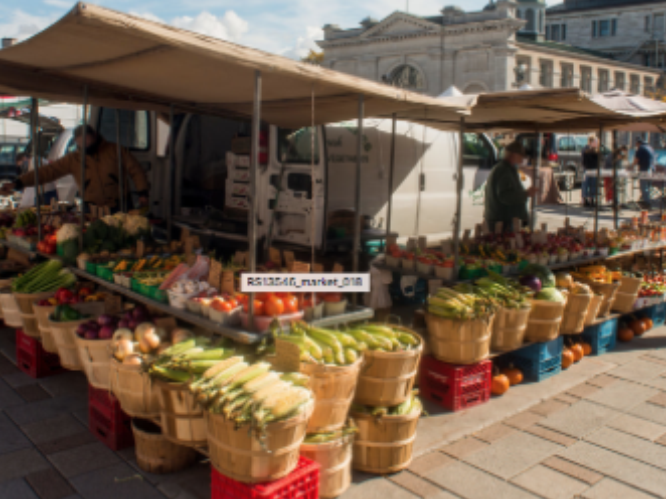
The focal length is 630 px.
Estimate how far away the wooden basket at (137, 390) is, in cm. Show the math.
Endpoints: (114, 358), (143, 418)
Actual size ≈ 35.9 cm
Size in the image = √((143 − 114)² + (418 − 358)²) = 67 px
Distance = focal length × actual size / size in the image = 630 × 35.9 / 67 = 337.6 cm
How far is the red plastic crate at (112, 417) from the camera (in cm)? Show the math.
Endpoints: (104, 389), (113, 450)
Actual size ≈ 36.7 cm
Size in the image = √((113 − 104)² + (450 − 389)²) = 62 px
Distance = focal length × actual size / size in the image = 630 × 36.7 / 62 = 372.9 cm
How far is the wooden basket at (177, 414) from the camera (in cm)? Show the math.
Endpoints: (154, 380), (204, 447)
Actual size ≈ 41.6 cm
Size in the image = √((204 − 154)² + (447 − 380)²) = 84 px
Distance = focal length × actual size / size in the image = 630 × 41.6 / 84 = 312.0 cm
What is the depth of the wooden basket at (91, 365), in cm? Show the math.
Endpoints: (95, 339), (95, 387)
Actual size ≈ 29.3 cm
Size in the image = 387 − 339 = 48 px
Distance = focal length × actual size / size in the image = 630 × 29.3 / 48 = 384.6 cm
